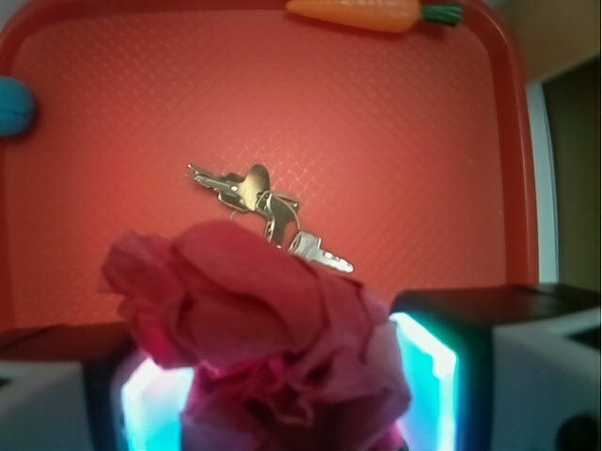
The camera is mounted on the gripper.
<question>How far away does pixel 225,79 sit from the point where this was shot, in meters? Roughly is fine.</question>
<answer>0.23 m.</answer>
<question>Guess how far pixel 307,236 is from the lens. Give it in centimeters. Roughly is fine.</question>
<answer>It's 23 cm away.</answer>
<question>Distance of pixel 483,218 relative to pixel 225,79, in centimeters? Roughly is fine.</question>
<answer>About 23 cm, straight-line.</answer>
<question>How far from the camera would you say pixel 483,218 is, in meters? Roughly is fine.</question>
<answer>Somewhere near 0.25 m.</answer>
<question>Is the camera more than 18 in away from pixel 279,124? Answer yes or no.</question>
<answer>No.</answer>
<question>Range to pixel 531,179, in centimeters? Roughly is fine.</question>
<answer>24 cm or so.</answer>
